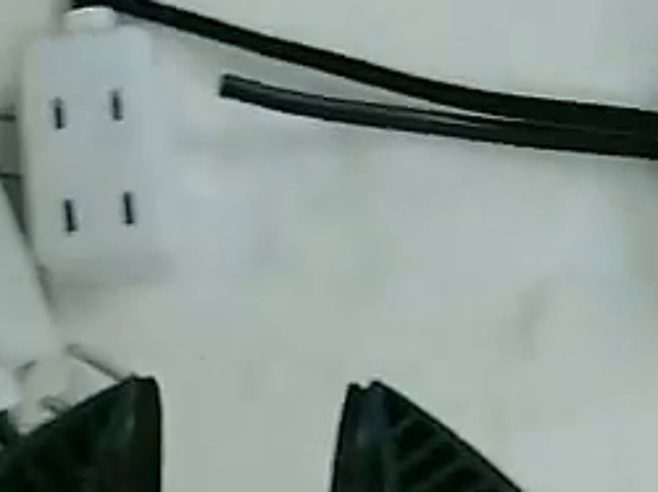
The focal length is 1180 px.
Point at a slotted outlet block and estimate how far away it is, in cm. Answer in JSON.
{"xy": [101, 148], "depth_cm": 23.1}
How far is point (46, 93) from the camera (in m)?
0.23
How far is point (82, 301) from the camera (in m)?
0.25
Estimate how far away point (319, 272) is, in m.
0.24
